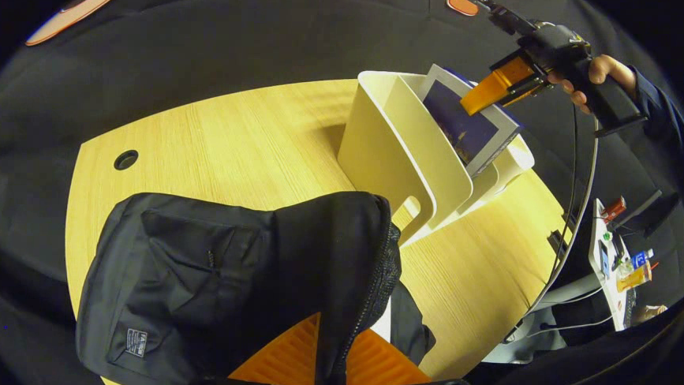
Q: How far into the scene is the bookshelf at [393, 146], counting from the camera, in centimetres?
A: I'd estimate 29.4 centimetres.
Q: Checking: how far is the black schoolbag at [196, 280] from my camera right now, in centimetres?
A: The depth is 23.9 centimetres.
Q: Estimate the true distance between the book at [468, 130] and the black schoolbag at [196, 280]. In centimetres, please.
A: About 40.3 centimetres.
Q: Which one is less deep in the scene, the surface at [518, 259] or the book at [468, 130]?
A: The book at [468, 130] is closer to the camera.
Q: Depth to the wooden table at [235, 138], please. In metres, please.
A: Its depth is about 0.434 metres.
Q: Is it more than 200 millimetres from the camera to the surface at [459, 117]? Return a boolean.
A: true
